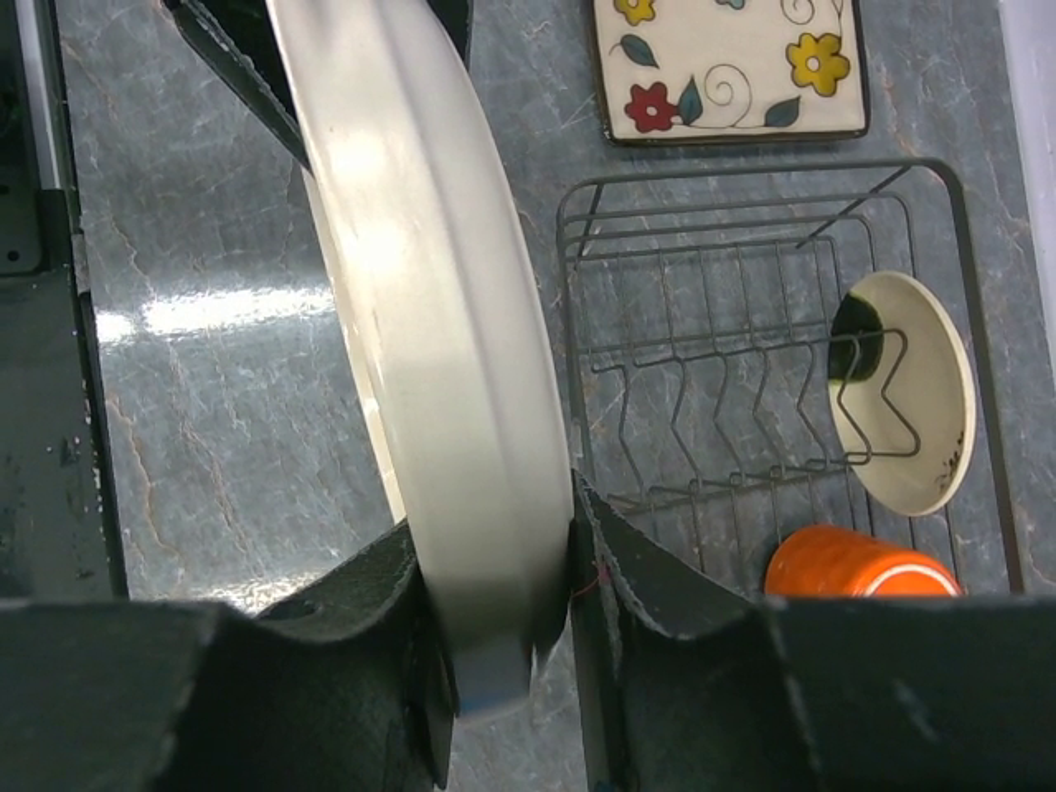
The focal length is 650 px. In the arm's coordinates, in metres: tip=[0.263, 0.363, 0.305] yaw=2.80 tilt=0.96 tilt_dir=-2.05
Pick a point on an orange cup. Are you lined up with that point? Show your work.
Orange cup: pixel (827, 560)
Spot straight below the gripper: (433, 464)
Offset right in the image ≈ 0.237 m
Offset up in the image ≈ -0.060 m
Image right, in the arm's axes = (cos(yaw), sin(yaw)) = (cos(2.80), sin(2.80)) = (-0.942, 0.335)
Image up, in the arm's axes = (-sin(yaw), cos(yaw)) = (-0.335, -0.942)
Move = offset right × image right + offset up × image up = 0.237 × (-0.942, 0.335) + (-0.060) × (-0.335, -0.942) = (-0.203, 0.136) m
Target = tip + move = (0.263, 0.363) + (-0.203, 0.136) = (0.060, 0.499) m
Length of the move = √((-0.203)² + 0.136²) = 0.244 m
Lined up (within 0.02 m)? 0.244 ≥ 0.02, so no
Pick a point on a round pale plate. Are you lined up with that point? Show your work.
Round pale plate: pixel (929, 388)
Spot straight below the gripper: (433, 464)
Offset right in the image ≈ 0.281 m
Offset up in the image ≈ 0.044 m
Image right, in the arm's axes = (cos(yaw), sin(yaw)) = (cos(2.80), sin(2.80)) = (-0.942, 0.335)
Image up, in the arm's axes = (-sin(yaw), cos(yaw)) = (-0.335, -0.942)
Move = offset right × image right + offset up × image up = 0.281 × (-0.942, 0.335) + 0.044 × (-0.335, -0.942) = (-0.279, 0.053) m
Target = tip + move = (0.263, 0.363) + (-0.279, 0.053) = (-0.016, 0.416) m
Length of the move = √((-0.279)² + 0.053²) = 0.284 m
Lined up (within 0.02 m)? 0.284 ≥ 0.02, so no
